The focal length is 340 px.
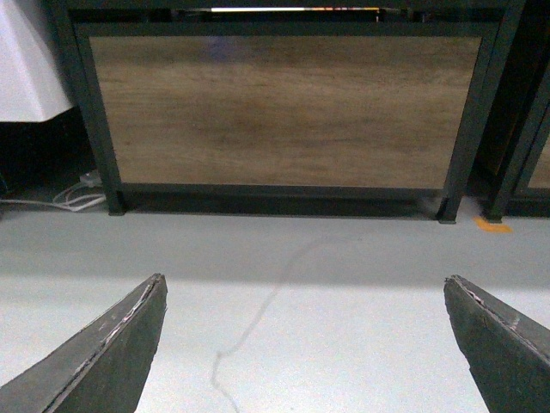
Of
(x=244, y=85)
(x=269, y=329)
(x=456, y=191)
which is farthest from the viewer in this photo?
(x=456, y=191)

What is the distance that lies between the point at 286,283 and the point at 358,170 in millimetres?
367

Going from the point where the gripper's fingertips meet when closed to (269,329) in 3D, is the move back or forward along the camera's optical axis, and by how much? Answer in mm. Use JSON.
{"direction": "forward", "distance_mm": 622}

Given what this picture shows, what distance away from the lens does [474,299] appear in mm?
85

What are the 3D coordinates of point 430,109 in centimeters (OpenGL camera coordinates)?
(38.7, 25.2, -85.0)

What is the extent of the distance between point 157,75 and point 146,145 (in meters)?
0.20

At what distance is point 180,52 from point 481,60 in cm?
70.8

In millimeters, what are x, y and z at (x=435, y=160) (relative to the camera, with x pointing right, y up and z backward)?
(432, 136, -918)

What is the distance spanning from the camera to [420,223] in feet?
3.42

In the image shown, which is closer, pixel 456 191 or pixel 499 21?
pixel 499 21

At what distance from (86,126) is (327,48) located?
662 mm

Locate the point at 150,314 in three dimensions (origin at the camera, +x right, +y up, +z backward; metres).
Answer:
(-0.032, -0.027, -0.088)

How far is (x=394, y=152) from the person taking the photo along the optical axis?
911mm

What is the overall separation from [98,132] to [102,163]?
0.301 feet

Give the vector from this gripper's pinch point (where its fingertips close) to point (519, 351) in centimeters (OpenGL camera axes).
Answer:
(4.4, -0.8, 2.8)

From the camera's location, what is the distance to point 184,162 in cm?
95.6

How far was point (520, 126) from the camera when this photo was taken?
0.90 m

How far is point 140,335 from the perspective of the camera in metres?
0.08

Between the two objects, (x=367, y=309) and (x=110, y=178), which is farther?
(x=110, y=178)

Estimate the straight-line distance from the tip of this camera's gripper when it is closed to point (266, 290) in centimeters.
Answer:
74.1

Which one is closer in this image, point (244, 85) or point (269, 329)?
point (269, 329)

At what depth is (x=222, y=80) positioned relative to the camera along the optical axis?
0.84m

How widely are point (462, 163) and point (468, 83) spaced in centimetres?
21.3

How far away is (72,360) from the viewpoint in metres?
0.07

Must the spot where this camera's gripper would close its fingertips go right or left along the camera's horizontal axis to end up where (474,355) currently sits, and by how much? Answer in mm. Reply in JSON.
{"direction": "right", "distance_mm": 43}

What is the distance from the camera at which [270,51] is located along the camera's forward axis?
79.8 cm

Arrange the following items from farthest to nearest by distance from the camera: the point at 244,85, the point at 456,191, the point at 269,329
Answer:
the point at 456,191 → the point at 244,85 → the point at 269,329
